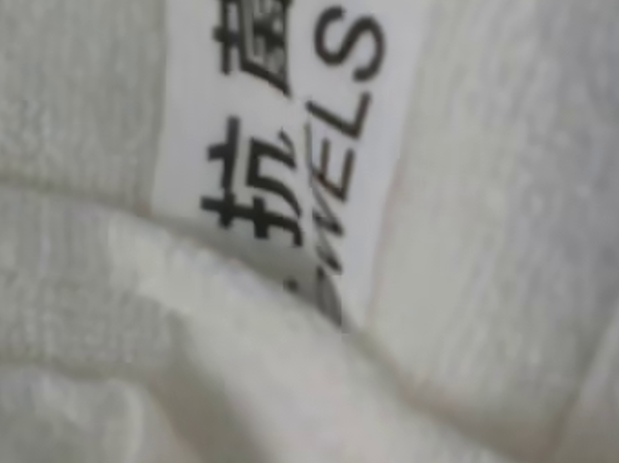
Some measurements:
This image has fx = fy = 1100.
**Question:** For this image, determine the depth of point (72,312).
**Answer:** Approximately 10.7 centimeters.

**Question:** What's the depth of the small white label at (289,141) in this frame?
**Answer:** The camera is 10.1 centimeters from the small white label at (289,141).

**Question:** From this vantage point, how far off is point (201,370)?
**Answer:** 10.5 centimeters, roughly.

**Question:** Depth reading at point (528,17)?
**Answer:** That's 8.7 centimeters.

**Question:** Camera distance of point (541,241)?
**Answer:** I'd say 8.9 centimeters.

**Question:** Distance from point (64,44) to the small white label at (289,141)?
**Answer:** Roughly 2.2 centimeters in a straight line.

